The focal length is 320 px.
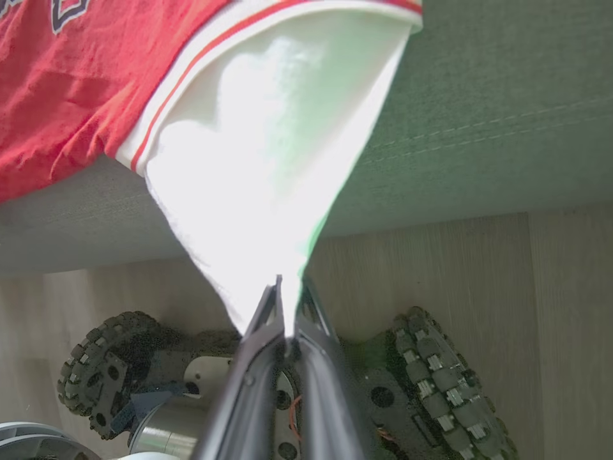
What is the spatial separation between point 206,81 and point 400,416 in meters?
0.380

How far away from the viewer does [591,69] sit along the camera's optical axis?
122mm

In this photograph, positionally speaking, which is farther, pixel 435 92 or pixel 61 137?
pixel 61 137

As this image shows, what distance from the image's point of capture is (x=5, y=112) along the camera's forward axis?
0.198 meters

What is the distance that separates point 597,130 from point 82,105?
26.5cm

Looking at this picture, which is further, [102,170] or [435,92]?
[102,170]

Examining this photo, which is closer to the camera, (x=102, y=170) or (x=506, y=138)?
(x=506, y=138)

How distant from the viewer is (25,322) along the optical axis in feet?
2.762

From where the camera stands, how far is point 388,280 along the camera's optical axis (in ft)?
1.470

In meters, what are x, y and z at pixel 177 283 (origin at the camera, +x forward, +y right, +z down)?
(0.634, -0.265, 0.112)

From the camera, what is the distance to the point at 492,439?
1.041 ft

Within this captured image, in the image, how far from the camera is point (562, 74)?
0.125 metres

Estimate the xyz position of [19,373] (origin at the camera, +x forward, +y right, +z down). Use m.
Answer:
(0.882, -0.880, 0.442)

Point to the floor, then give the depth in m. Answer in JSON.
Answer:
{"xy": [608, 319], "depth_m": 0.361}

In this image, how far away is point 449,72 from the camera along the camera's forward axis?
136 mm

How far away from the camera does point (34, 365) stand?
846 millimetres

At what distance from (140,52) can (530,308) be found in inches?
18.07

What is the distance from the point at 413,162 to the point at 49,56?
0.225 meters
